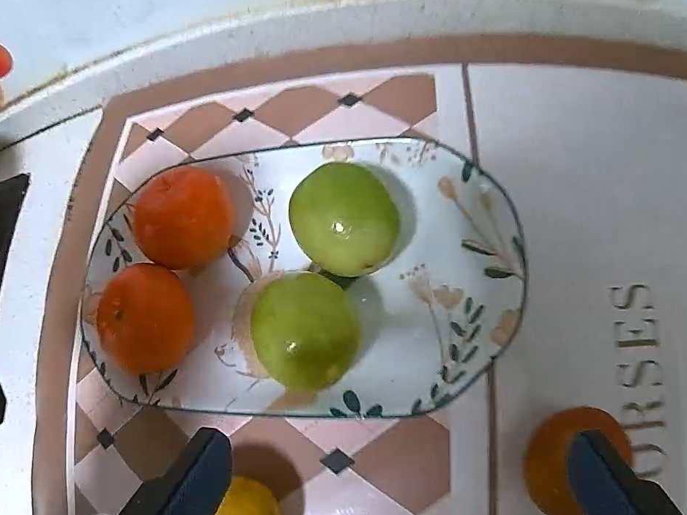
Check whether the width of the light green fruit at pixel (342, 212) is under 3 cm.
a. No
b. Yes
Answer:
a
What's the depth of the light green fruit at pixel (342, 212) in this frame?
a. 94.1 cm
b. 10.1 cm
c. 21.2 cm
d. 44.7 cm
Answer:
c
